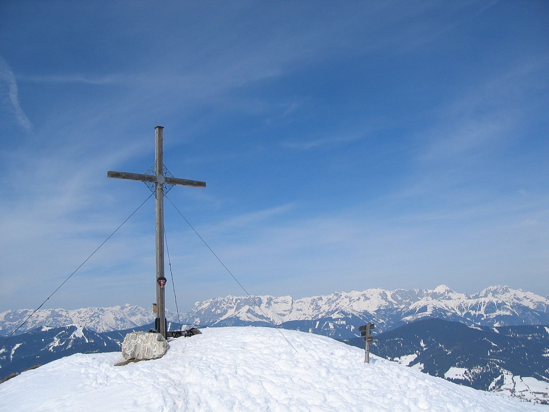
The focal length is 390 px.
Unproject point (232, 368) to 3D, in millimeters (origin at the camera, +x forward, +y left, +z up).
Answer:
(15703, 1698, -6574)

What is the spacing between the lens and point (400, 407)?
14.7 m

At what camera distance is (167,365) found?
51.6 ft

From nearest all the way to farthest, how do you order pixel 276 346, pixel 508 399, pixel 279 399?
pixel 279 399
pixel 276 346
pixel 508 399

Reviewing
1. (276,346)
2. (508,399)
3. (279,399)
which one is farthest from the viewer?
(508,399)

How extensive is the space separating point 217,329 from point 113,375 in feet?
25.9

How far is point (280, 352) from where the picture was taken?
1770 centimetres

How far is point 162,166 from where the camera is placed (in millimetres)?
22234

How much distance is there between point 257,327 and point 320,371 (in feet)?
23.3

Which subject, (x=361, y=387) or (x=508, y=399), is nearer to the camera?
(x=361, y=387)

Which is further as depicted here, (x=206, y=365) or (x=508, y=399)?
(x=508, y=399)

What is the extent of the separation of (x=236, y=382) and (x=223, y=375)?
688 millimetres

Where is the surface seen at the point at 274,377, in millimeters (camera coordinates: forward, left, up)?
(15359, 11, -6791)

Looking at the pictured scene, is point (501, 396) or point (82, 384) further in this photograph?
point (501, 396)

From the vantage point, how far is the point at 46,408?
12.5 meters

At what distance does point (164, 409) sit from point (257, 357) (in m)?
5.44

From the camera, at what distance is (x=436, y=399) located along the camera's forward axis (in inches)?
635

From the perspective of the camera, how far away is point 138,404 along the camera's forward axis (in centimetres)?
1261

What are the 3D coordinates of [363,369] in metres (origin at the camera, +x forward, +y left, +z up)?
(17.53, -4.04, -7.36)

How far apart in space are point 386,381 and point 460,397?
366 cm

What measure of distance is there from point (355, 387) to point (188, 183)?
14.3 meters

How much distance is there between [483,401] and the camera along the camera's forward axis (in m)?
18.3

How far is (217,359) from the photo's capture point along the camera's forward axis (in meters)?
16.5
